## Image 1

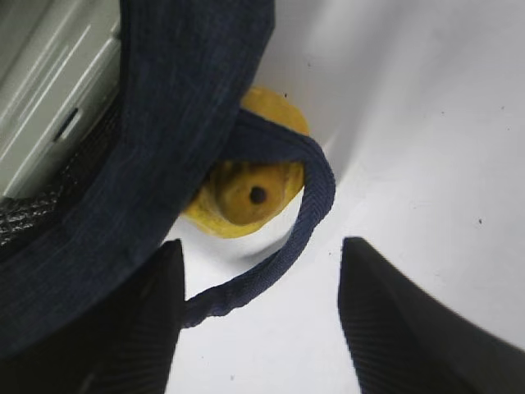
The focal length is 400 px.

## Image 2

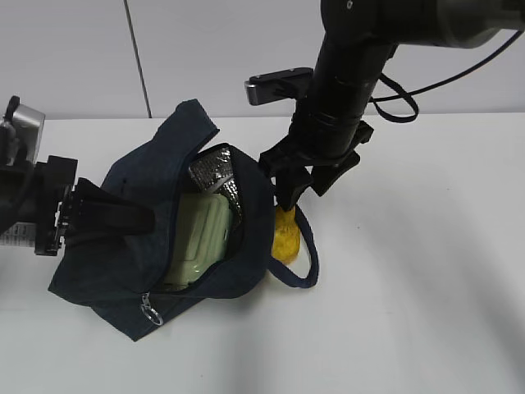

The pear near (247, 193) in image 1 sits 14 cm from the camera.
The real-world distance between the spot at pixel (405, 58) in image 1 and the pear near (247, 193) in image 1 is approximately 12 cm.
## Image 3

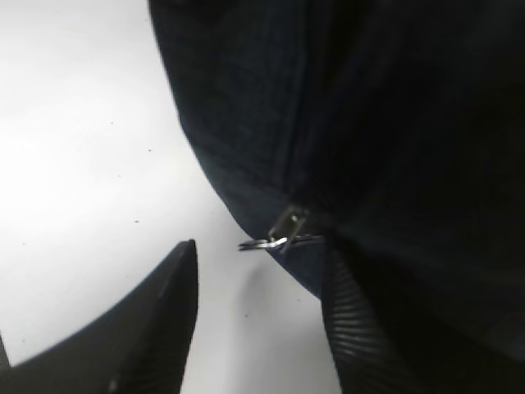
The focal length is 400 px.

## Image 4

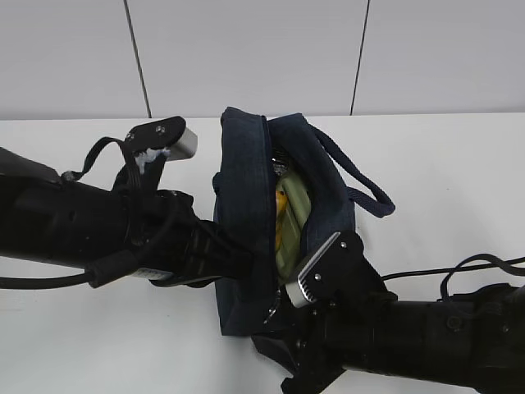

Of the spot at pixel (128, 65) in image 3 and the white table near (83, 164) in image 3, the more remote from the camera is the spot at pixel (128, 65) in image 3.
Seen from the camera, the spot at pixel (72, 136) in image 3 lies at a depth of 23 cm.
